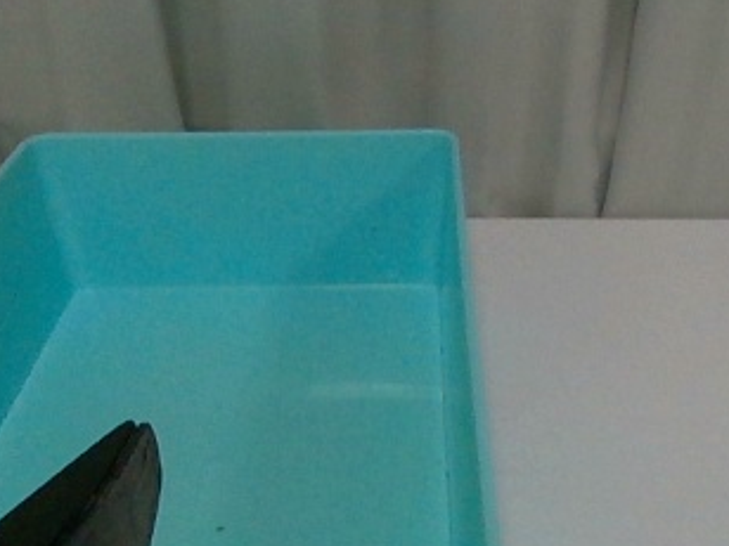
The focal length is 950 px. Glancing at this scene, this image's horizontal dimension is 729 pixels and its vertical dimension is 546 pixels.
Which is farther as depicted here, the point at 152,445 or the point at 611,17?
the point at 611,17

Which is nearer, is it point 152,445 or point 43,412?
point 152,445

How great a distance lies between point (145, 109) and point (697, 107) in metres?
0.342

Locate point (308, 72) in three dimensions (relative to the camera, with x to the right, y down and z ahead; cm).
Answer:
(-3.3, -12.3, 57.4)

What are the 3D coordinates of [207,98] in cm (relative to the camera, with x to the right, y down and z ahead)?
(-9.9, -11.1, 60.4)

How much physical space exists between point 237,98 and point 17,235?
6.02 inches

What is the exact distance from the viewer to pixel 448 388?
0.454 metres

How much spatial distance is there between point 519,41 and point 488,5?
2.9cm

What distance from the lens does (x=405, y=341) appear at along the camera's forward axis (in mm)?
529

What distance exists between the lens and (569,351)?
0.531 meters

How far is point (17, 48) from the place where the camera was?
1.957 feet

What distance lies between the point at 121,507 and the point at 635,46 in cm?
52.2

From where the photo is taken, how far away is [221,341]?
1.764 ft

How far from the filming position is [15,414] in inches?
19.24

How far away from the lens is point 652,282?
59.1cm

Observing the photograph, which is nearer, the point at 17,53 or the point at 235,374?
the point at 235,374

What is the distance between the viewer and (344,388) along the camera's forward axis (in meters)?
0.492
